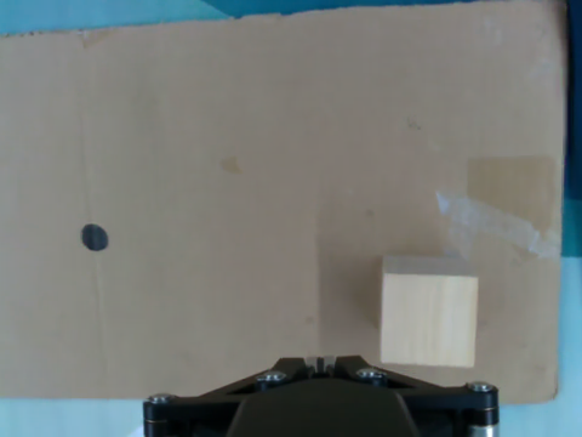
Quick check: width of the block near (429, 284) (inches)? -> 2.3 in
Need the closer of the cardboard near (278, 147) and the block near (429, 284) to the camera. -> the block
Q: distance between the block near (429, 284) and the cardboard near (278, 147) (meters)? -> 0.151 m
